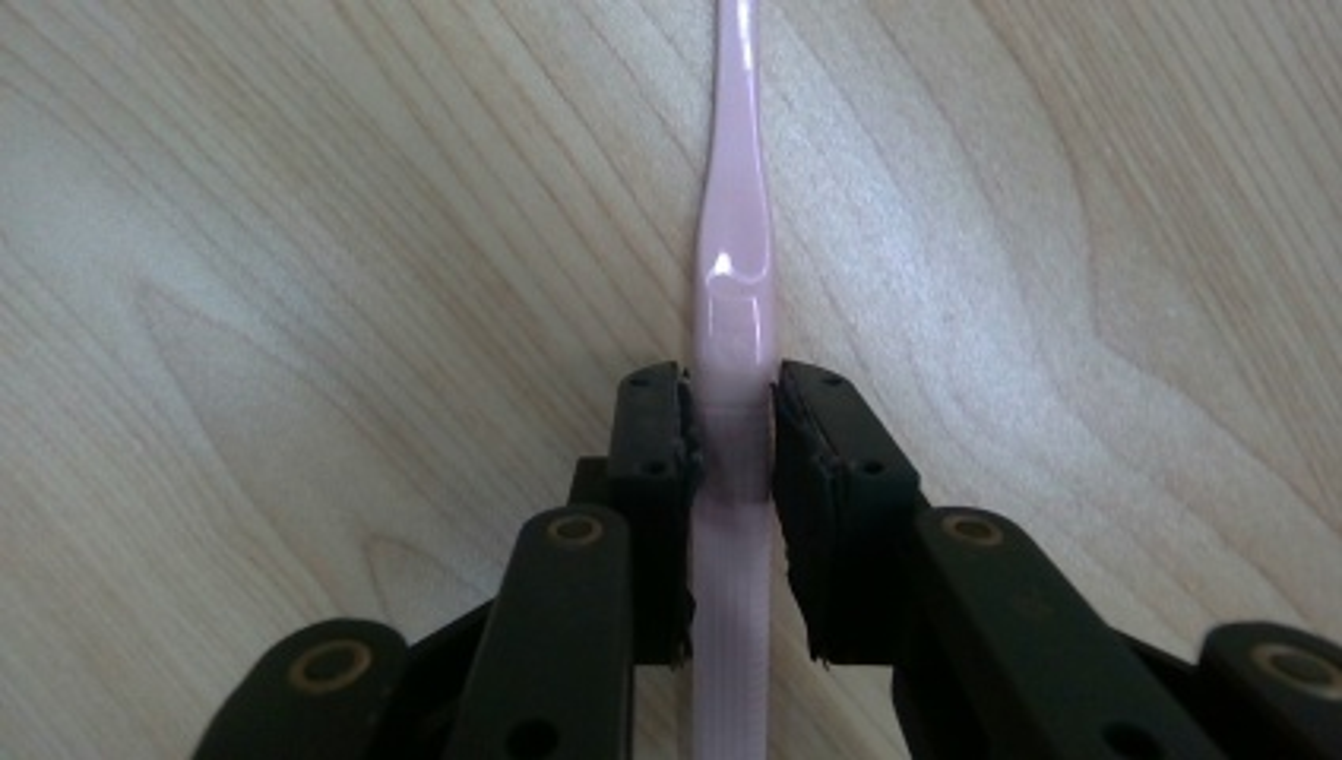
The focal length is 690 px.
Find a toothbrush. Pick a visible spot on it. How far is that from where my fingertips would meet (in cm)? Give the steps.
Where the fingertips would meet: pixel (724, 419), depth ≈ 11.2 cm
Toothbrush: pixel (732, 270), depth ≈ 11.0 cm
Forward = object depth − fingertip depth = 11.0 − 11.2 = -0.2 cm
Right of the fingertips ≈ 0.1 cm
Down from the fingertips ≈ -2.4 cm
Straight-line distance = √(forward² + right² + down²) = √((-0.2)² + 0.1² + (-2.4)²) = 2.4 cm
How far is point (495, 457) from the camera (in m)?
0.118
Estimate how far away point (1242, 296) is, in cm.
11.1
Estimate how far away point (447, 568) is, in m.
0.121
